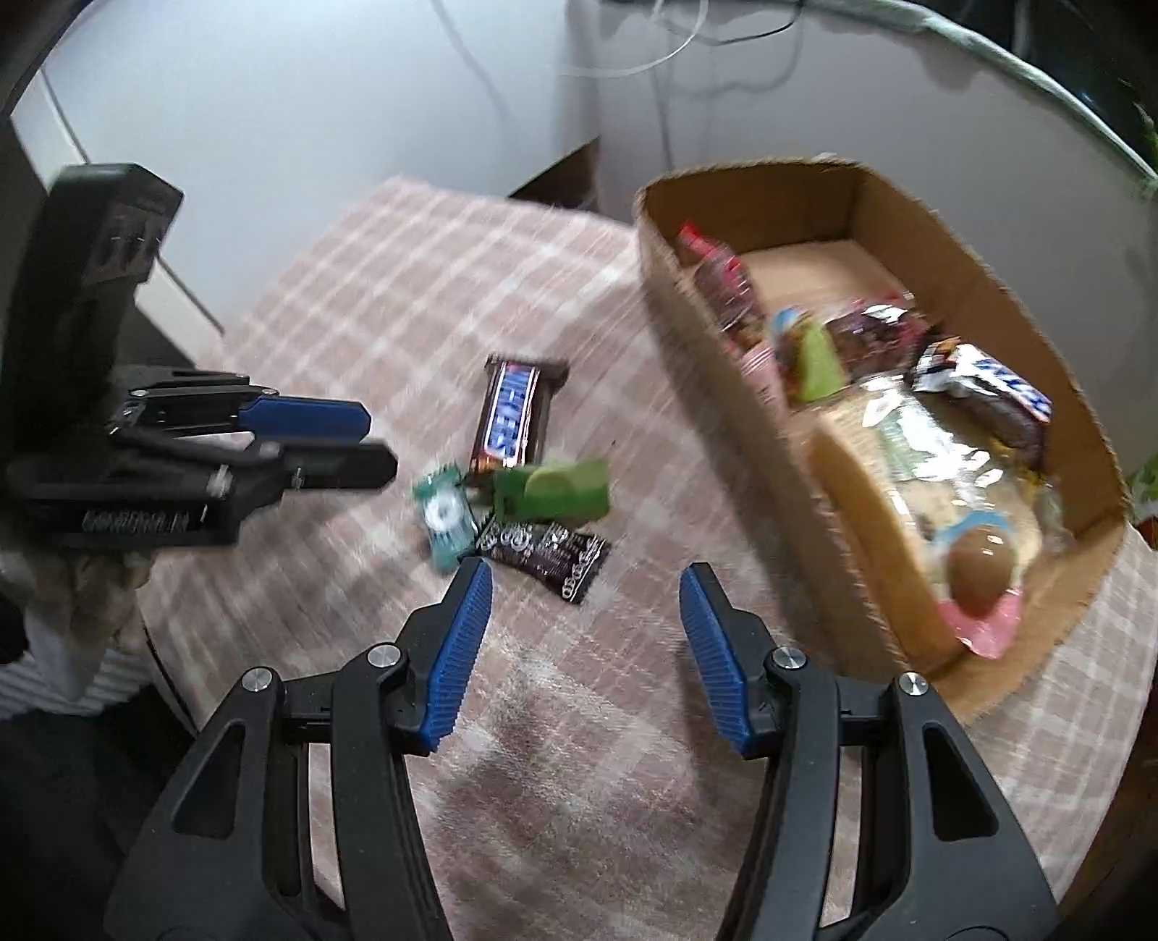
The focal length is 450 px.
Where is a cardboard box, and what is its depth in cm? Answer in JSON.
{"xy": [818, 230], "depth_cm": 23.7}
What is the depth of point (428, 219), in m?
0.316
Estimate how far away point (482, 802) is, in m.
0.135
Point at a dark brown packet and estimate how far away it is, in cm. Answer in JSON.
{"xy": [561, 556], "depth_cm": 17.4}
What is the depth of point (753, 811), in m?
0.121
